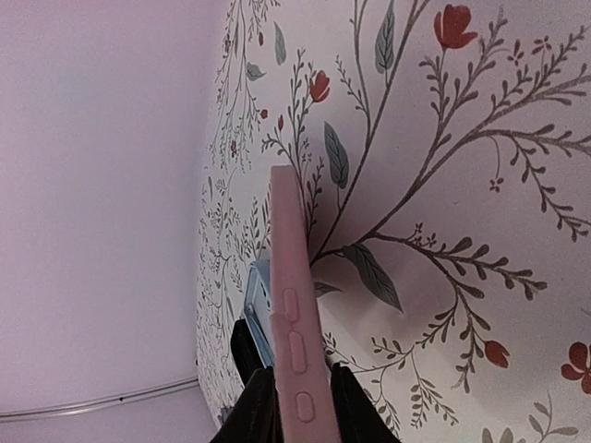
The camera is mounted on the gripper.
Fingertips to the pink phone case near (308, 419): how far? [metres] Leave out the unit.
0.036
